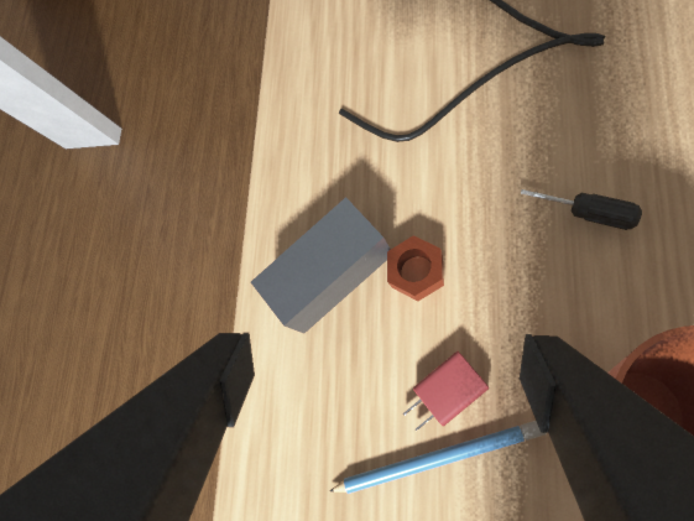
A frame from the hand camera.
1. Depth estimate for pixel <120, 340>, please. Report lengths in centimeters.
Roughly 131.7cm
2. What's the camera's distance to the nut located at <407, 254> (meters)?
Roughly 0.356m
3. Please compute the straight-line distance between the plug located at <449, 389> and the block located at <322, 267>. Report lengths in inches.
Roughly 4.6in
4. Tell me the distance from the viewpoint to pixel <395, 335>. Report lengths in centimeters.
Roughly 35.5cm
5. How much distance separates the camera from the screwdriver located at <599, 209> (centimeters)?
Roughly 32.5cm
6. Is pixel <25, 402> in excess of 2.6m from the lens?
No
